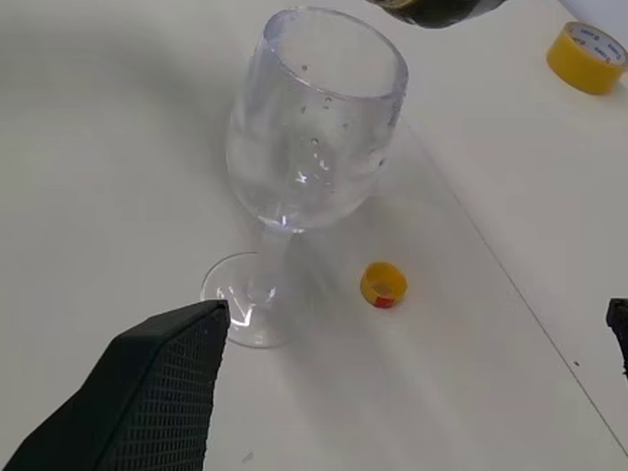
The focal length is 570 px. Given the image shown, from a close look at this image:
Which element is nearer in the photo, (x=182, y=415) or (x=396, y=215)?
(x=182, y=415)

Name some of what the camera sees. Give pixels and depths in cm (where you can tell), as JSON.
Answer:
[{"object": "yellow cap", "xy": [383, 285], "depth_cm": 36.8}, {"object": "glass", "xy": [314, 120]}]

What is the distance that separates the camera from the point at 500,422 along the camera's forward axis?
33.5 cm

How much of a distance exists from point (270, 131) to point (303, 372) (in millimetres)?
152

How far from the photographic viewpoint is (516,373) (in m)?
0.363

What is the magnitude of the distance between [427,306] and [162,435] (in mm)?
321

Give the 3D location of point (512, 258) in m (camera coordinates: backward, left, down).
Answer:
(-0.434, -0.155, 0.018)

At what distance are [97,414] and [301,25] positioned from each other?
0.211 meters

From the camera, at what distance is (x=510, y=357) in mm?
370

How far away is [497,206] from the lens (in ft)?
1.538

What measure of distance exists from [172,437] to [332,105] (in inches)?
6.37

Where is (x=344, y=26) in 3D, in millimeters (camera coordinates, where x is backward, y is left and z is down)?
(-247, -14, -89)

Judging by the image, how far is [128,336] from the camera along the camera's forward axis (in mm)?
82

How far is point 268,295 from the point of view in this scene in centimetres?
35.1

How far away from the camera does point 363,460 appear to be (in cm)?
29.9

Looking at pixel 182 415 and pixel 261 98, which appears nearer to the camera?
pixel 182 415

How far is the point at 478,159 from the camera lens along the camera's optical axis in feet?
1.654

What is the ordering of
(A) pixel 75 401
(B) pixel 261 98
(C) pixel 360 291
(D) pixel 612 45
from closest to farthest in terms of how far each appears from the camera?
(A) pixel 75 401 < (B) pixel 261 98 < (C) pixel 360 291 < (D) pixel 612 45
